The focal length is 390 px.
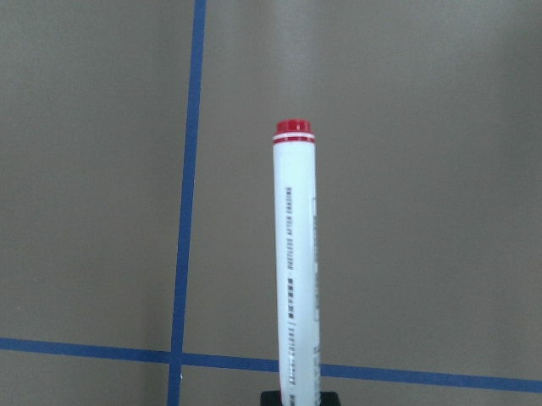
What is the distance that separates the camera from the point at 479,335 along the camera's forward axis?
0.323 metres

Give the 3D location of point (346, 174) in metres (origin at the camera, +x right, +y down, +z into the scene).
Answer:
(0.064, -0.025, 0.330)

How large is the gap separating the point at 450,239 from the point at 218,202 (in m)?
0.195

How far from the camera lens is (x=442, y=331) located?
1.063 ft

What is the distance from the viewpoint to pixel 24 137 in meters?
0.340

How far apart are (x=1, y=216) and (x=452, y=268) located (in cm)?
38.6

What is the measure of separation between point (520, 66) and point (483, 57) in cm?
3.2

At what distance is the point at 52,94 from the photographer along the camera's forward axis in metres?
0.340

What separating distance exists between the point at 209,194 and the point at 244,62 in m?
0.117

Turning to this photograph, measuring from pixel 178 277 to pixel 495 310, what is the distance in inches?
10.43

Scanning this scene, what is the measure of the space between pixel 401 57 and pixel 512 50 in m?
0.093

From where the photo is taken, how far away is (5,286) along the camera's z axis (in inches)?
13.27

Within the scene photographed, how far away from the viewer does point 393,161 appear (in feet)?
1.079

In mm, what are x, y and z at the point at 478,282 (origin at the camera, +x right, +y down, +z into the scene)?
(172, 64, 324)

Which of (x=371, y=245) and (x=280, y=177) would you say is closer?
(x=280, y=177)

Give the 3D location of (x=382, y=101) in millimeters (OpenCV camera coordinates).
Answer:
(94, -86, 331)

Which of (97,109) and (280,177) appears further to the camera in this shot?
(97,109)

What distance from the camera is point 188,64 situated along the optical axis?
0.337 meters

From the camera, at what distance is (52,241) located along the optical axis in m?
0.337

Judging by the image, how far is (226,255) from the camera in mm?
332
